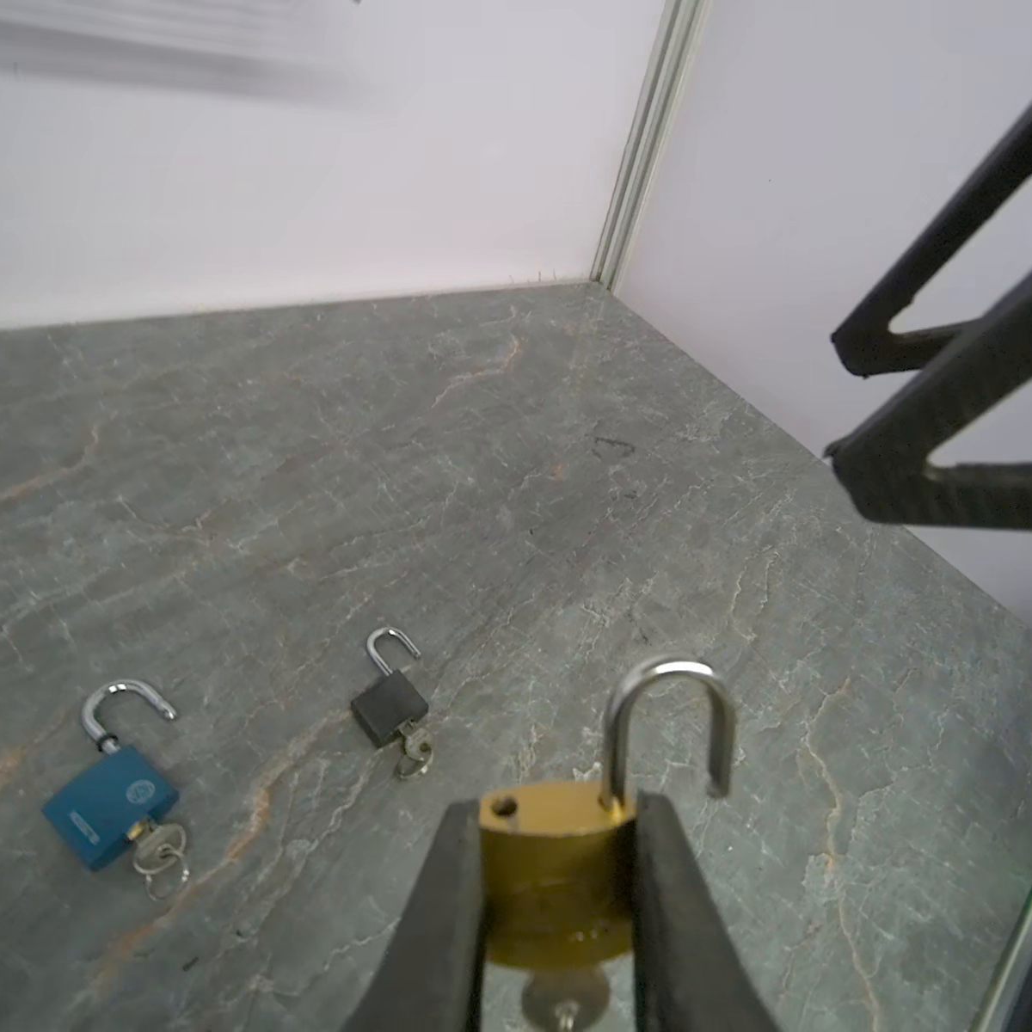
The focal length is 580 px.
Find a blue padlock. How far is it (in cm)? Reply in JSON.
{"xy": [119, 797], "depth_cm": 25.4}
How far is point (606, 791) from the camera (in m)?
0.091
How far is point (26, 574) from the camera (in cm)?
32.8
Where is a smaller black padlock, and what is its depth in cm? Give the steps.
Pixel: (389, 711)
Endpoints: (352, 709), (423, 698)
Size in the image = √((423 - 352)² + (709 - 698)²) = 72 px
Physical size ≈ 3.8 cm
Depth = focal length · physical size / size in the image = 580 · 3.8 / 72 = 30.6 cm
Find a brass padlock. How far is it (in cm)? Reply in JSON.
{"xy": [555, 829], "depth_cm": 8.3}
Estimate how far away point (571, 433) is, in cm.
55.6
